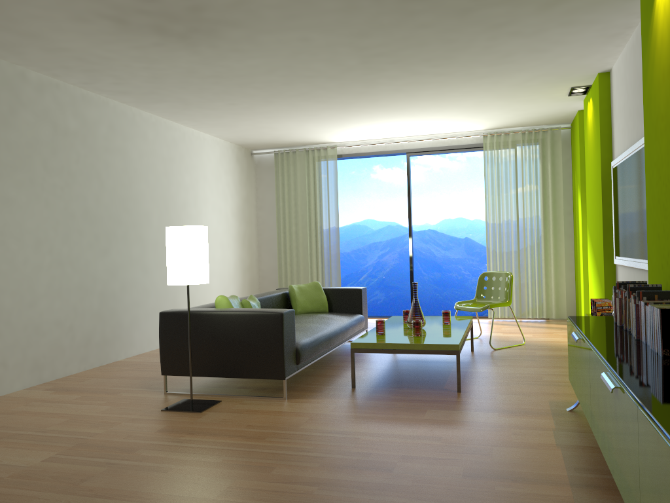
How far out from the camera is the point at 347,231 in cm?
1468

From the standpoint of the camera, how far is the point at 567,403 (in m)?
3.79

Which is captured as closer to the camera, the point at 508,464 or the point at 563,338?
the point at 508,464

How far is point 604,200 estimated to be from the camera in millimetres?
5464

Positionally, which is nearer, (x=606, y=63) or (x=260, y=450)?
(x=260, y=450)

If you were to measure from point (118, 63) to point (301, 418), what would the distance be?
3.23 m

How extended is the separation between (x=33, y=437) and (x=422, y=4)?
3611 millimetres

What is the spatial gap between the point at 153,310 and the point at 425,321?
3.14 m

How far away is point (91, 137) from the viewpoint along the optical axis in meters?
5.57

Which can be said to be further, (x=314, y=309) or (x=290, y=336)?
(x=314, y=309)

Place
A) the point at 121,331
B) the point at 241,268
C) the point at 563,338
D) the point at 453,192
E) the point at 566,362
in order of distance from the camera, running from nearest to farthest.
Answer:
the point at 566,362
the point at 121,331
the point at 563,338
the point at 241,268
the point at 453,192

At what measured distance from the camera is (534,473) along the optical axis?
2.66 metres

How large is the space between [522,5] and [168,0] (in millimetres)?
2297

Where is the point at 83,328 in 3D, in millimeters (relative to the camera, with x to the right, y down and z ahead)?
(-2334, 713, 5383)

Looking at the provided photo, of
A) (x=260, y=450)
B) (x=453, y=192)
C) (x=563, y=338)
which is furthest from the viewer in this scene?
(x=453, y=192)

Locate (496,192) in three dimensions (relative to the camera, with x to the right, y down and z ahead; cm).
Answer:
(223, -82, 801)

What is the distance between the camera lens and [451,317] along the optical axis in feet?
18.8

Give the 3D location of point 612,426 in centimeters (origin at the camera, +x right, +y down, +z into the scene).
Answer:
(102, 64, 213)

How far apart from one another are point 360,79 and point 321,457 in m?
3.65

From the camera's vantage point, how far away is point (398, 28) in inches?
165

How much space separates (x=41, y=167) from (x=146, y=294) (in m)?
1.88

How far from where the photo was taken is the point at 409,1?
147 inches

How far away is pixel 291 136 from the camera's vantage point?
8.06 m
